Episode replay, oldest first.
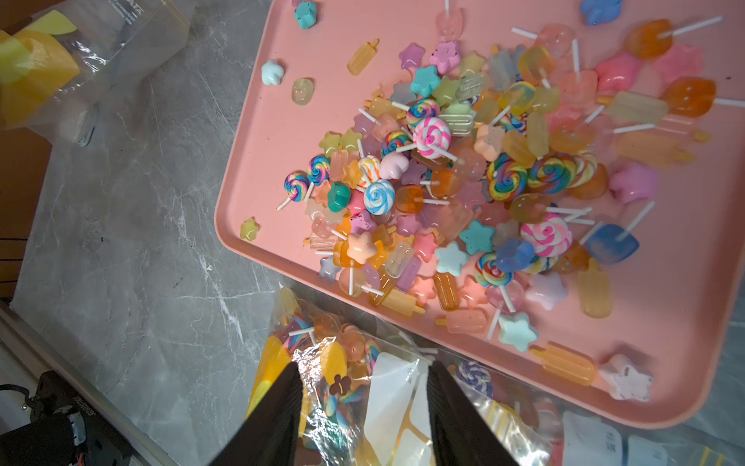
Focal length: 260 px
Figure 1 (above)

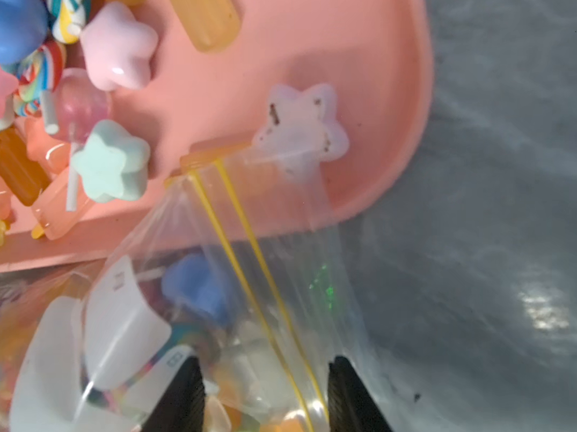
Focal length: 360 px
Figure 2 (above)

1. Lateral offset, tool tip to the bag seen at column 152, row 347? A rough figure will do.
3cm left
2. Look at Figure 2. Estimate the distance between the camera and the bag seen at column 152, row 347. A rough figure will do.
8cm
